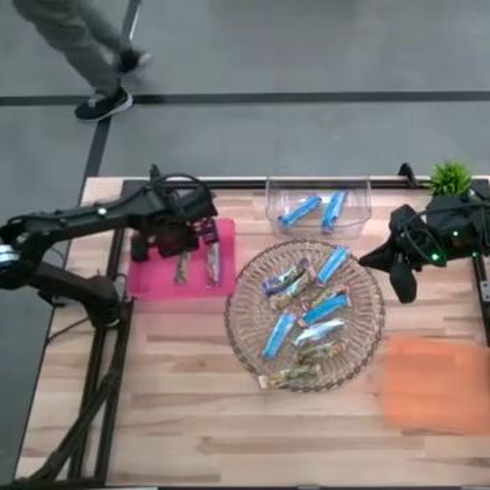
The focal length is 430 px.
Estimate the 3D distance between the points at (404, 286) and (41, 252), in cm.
57.3
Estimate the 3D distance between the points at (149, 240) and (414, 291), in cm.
56.9
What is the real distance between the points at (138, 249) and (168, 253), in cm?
6.4
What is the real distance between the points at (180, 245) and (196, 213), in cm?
11.5
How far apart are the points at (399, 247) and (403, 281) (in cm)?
10.4
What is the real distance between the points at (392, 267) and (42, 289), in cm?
61.3
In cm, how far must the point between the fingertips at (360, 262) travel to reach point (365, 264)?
1.3
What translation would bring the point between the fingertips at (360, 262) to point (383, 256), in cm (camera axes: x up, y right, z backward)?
1.1, 3.3, 4.4
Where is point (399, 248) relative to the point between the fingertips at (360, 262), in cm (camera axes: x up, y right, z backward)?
2.5, 6.4, 3.1
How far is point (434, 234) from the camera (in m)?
0.695
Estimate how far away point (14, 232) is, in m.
0.706
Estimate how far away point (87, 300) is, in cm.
88.0
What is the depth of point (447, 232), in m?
0.618
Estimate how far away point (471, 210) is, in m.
0.603
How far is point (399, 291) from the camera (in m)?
0.675
